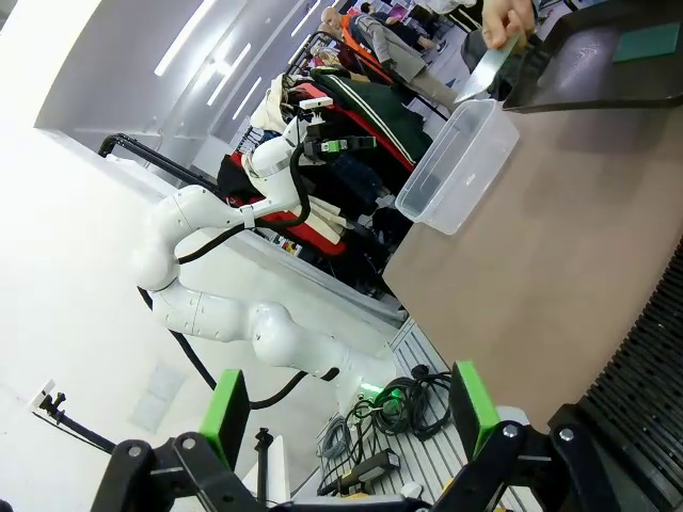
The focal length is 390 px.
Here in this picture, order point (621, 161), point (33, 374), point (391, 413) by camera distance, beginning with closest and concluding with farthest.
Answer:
point (621, 161), point (391, 413), point (33, 374)

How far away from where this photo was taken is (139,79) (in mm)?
2528

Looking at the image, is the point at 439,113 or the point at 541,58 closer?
the point at 541,58

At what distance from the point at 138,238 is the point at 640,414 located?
2.063m

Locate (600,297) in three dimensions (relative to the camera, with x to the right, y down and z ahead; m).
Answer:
(0.333, 0.042, 0.420)

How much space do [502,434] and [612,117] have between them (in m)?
0.670

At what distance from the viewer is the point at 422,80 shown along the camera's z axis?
9.951 ft

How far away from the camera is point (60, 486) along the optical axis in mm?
2006

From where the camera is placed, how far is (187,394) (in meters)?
2.109

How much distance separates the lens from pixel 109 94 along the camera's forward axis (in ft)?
7.251

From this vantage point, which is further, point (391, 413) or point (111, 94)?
point (111, 94)

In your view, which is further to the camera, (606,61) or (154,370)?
(154,370)

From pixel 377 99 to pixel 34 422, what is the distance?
9.991 feet

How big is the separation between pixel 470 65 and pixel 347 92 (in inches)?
34.33

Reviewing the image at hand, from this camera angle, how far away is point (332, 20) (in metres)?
2.914

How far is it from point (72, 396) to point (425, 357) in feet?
7.614

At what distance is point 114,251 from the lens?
1.800m

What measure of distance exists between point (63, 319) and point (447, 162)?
86.34 inches

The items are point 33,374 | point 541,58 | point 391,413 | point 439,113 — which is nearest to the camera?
point 541,58

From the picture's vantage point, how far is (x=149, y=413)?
210.5cm

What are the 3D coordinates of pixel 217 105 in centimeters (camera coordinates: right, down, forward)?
(-195.5, -249.5, 545.3)

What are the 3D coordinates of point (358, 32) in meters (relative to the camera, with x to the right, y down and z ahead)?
(0.134, -1.990, 2.889)

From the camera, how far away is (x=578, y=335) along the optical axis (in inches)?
16.72
